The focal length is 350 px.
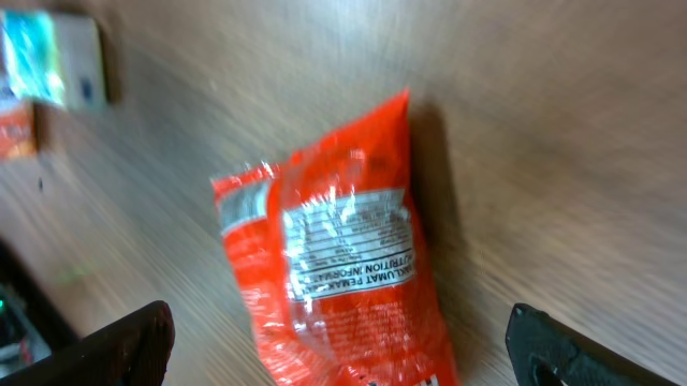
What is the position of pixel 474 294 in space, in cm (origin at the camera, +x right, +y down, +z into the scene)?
(5.2, 4.0, 13.4)

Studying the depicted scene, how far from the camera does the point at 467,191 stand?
0.412 feet

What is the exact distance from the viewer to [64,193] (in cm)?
30.4

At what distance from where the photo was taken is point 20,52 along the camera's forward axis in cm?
21.4

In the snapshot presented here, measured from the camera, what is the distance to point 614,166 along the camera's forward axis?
0.10 m

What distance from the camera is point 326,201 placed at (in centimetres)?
10.9

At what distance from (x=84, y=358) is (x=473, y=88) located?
12.4 centimetres

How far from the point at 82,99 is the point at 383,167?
209 millimetres

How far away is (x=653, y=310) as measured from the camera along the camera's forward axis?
0.11m

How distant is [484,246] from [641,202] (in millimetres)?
47

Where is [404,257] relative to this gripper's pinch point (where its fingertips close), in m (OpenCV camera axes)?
(0.021, -0.014, 0.018)

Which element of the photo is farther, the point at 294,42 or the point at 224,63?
the point at 224,63

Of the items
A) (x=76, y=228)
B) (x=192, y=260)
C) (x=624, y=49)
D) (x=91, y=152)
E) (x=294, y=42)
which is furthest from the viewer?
(x=76, y=228)

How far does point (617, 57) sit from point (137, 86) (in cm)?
23.1

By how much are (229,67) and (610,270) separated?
0.17 metres

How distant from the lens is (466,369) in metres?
0.14

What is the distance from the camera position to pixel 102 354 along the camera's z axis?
0.07 meters

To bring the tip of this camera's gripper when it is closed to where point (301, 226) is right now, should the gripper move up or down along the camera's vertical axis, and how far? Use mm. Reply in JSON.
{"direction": "up", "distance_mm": 24}

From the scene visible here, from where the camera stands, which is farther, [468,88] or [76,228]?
[76,228]

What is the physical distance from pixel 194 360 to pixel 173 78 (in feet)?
0.67

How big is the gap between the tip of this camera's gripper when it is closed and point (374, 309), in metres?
0.02

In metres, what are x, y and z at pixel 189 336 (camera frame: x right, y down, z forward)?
(-0.111, 0.106, 0.255)

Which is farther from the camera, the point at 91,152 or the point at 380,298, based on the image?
the point at 91,152

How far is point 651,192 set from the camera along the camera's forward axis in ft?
0.33

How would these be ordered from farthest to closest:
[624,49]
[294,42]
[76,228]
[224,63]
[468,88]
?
[76,228], [224,63], [294,42], [468,88], [624,49]

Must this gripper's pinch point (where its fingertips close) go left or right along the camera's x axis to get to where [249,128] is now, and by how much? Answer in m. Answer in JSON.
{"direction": "left", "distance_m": 0.044}

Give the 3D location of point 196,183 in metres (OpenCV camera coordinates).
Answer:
(-0.084, -0.005, 0.204)
